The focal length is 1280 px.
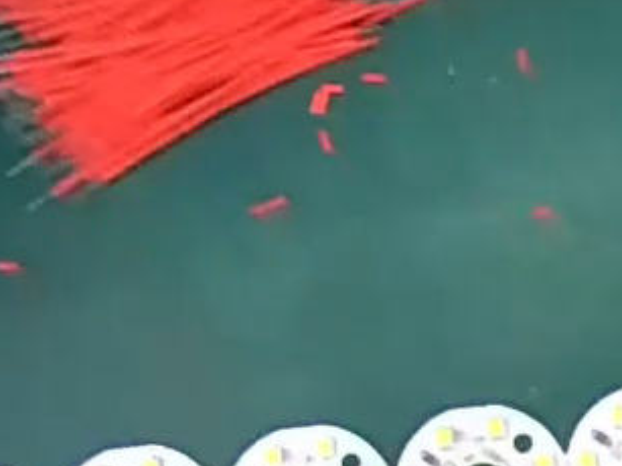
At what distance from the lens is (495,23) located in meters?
0.247

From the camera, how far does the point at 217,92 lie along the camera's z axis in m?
0.247

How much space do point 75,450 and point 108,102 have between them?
6.5 cm

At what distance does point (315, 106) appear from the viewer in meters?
0.245

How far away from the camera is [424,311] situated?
23.2 centimetres

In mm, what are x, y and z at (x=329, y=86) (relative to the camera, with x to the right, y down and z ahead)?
(4, -28, 246)

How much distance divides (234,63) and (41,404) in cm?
7.2

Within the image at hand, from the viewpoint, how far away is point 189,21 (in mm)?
250

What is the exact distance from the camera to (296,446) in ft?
0.750

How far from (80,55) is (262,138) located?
3.8 cm

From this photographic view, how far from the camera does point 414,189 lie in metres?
0.238

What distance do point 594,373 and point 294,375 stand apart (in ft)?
0.178

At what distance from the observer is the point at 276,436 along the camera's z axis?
0.228 m

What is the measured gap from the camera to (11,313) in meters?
0.243

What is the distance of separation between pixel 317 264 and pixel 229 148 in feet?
0.091

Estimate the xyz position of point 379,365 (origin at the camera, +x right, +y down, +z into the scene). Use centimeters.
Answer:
(1.2, 2.4, 23.1)

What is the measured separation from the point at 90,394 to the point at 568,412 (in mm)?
87

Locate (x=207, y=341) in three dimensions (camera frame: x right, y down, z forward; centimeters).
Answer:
(-1.9, 2.0, 23.6)
